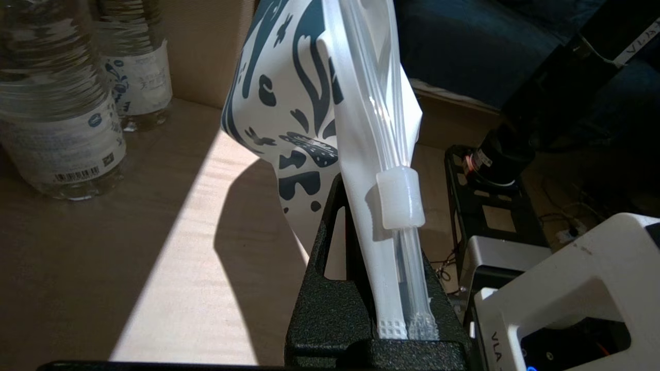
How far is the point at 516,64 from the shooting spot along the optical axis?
1.23 meters

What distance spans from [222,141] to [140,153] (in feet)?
0.23

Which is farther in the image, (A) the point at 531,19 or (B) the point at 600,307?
(A) the point at 531,19

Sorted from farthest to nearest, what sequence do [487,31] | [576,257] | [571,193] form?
1. [571,193]
2. [487,31]
3. [576,257]

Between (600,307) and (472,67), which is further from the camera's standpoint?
(472,67)

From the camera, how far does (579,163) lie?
1.64m

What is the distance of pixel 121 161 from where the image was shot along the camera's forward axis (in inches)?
10.13

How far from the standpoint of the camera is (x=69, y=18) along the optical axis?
180 millimetres

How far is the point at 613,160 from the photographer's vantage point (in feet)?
5.25

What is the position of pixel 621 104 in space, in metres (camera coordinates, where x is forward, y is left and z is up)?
(1.371, -1.178, 0.344)

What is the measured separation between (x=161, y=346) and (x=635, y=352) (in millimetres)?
326

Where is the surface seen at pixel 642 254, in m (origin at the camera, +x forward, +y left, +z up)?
(0.261, -0.241, -0.052)

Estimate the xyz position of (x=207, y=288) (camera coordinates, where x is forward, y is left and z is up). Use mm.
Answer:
(237, 89, -71)

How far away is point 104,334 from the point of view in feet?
0.67

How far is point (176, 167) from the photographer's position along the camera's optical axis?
293mm

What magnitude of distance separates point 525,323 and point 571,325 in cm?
12.2

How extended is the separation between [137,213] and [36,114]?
0.09 meters

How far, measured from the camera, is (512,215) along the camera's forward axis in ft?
1.89

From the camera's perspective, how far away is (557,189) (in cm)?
163.7

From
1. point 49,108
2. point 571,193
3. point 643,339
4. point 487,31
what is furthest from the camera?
point 571,193

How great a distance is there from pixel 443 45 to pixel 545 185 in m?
0.93

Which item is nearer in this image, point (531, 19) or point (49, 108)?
point (49, 108)

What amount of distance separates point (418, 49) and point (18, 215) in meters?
1.21
